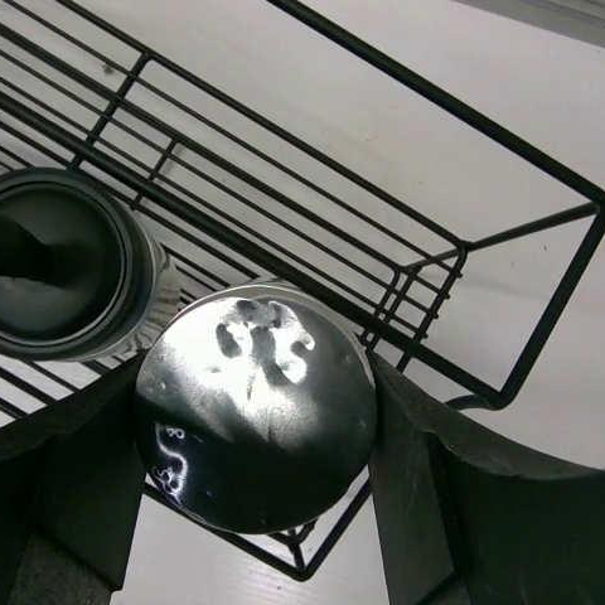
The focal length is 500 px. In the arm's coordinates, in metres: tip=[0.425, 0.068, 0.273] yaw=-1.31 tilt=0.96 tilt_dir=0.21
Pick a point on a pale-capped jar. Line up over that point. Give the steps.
Pale-capped jar: pixel (257, 403)
Spot straight below the gripper: (258, 362)
Offset right in the picture ≈ -0.001 m
Offset up in the picture ≈ -0.008 m
Picture right, in the arm's axes = (cos(yaw), sin(yaw)) = (cos(-1.31), sin(-1.31)) = (0.258, -0.966)
Picture up, in the arm's axes = (-sin(yaw), cos(yaw)) = (0.966, 0.258)
Move = offset right × picture right + offset up × picture up = -0.001 × (0.258, -0.966) + (-0.008) × (0.966, 0.258) = (-0.008, -0.001) m
Goal = tip + move = (0.425, 0.068) + (-0.008, -0.001) = (0.417, 0.067) m
Length of the move = √((-0.008)² + (-0.001)²) = 0.008 m
Lined up to begin with (within 0.02 m)? 0.008 < 0.02, so yes
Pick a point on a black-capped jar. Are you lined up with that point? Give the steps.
Black-capped jar: pixel (54, 265)
Spot straight below the gripper: (258, 362)
Offset right in the picture ≈ -0.063 m
Offset up in the picture ≈ 0.029 m
Picture right, in the arm's axes = (cos(yaw), sin(yaw)) = (cos(-1.31), sin(-1.31)) = (0.258, -0.966)
Picture up, in the arm's axes = (-sin(yaw), cos(yaw)) = (0.966, 0.258)
Move = offset right × picture right + offset up × picture up = -0.063 × (0.258, -0.966) + 0.029 × (0.966, 0.258) = (0.012, 0.068) m
Goal = tip + move = (0.425, 0.068) + (0.012, 0.068) = (0.437, 0.136) m
Length of the move = √(0.012² + 0.068²) = 0.069 m
Lined up (within 0.02 m)? 0.069 ≥ 0.02, so no
